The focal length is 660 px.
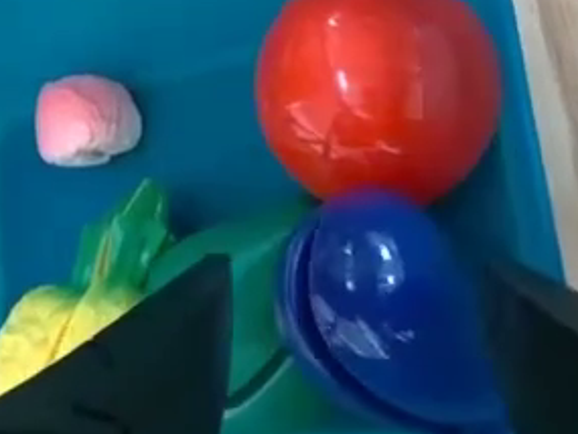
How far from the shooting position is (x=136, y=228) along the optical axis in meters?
0.174

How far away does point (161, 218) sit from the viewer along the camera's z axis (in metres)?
0.177

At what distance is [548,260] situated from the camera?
130 mm

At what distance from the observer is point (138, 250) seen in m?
0.172

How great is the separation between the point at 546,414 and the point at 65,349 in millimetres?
113

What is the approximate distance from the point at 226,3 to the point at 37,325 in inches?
3.65

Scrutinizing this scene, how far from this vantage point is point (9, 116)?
8.65 inches

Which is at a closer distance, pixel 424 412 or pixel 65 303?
pixel 424 412

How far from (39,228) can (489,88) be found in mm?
152

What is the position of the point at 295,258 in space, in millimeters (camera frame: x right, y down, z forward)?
(1, 8, 130)

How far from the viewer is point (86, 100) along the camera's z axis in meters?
0.187

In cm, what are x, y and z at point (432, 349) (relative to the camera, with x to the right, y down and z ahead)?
(2.7, 2.4, 12.3)

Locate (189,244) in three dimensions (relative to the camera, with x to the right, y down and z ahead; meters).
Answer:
(-0.025, 0.007, 0.167)

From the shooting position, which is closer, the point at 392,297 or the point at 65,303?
the point at 392,297

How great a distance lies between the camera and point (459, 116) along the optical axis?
0.431ft

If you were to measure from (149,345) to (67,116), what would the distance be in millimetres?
128

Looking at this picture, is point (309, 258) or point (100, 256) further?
point (100, 256)

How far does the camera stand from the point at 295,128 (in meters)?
0.138

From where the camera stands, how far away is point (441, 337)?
0.405 ft

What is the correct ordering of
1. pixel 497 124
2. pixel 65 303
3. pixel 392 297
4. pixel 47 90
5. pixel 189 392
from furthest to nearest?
pixel 47 90
pixel 65 303
pixel 497 124
pixel 392 297
pixel 189 392

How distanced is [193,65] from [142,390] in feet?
0.472

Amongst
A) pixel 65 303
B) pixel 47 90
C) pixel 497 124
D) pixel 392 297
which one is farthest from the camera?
pixel 47 90

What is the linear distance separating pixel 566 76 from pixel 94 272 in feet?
0.417
